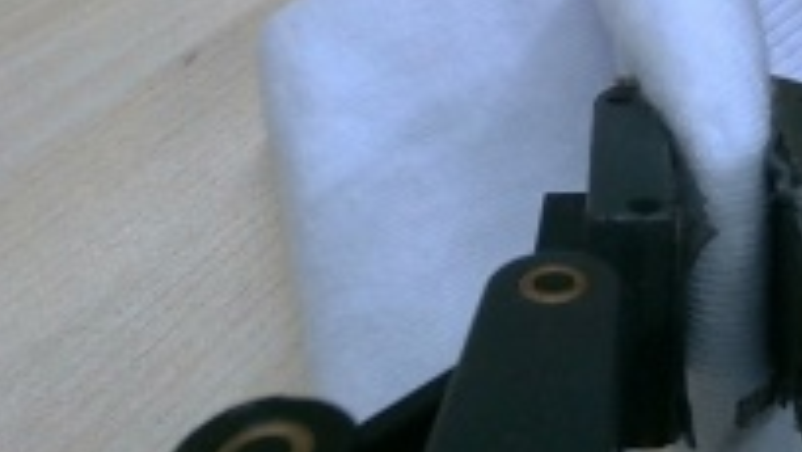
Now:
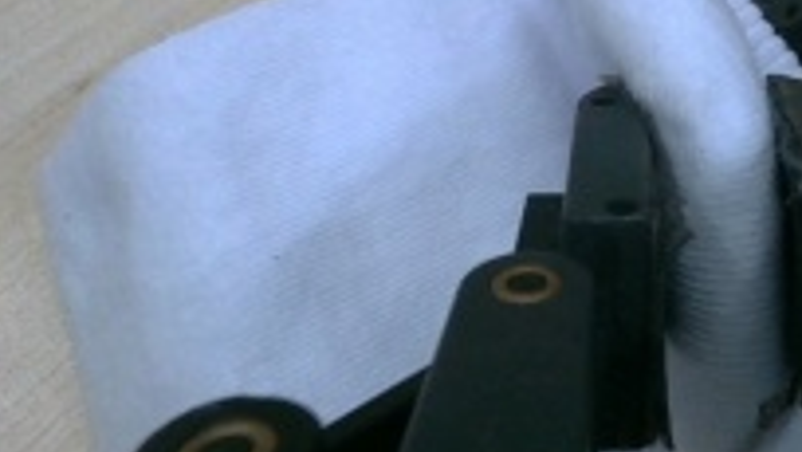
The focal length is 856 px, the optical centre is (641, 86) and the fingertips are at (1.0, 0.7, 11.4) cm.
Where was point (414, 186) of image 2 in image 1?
[480, 137]
